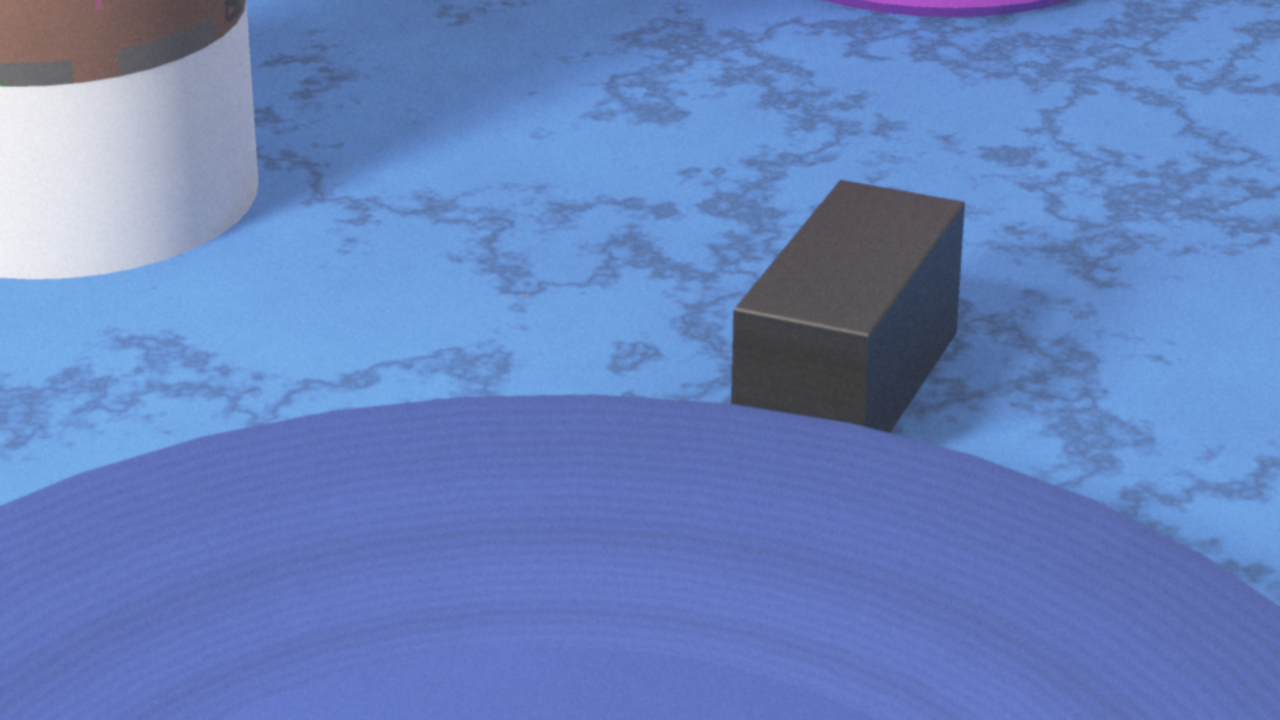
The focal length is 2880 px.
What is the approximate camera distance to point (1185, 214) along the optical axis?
1.895ft

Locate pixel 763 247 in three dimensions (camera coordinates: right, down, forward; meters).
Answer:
(0.024, -0.022, 0.564)

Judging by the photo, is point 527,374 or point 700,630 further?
point 527,374

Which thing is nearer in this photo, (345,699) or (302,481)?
(345,699)

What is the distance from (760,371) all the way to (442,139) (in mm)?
144

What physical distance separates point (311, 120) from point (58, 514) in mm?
186

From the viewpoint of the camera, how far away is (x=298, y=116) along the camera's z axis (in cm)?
61.7

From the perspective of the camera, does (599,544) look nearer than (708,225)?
Yes

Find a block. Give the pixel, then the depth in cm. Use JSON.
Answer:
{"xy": [852, 308], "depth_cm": 48.4}

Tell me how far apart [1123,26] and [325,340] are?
8.94 inches

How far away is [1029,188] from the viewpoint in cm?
58.8

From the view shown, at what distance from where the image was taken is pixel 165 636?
1.413 ft

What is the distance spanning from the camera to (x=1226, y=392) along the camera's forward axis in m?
0.515

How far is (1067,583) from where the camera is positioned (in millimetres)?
435

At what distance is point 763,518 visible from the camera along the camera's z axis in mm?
454

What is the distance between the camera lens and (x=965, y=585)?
438 millimetres

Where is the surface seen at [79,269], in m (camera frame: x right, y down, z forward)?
(-0.107, -0.017, 0.551)

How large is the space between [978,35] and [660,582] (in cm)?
24.9
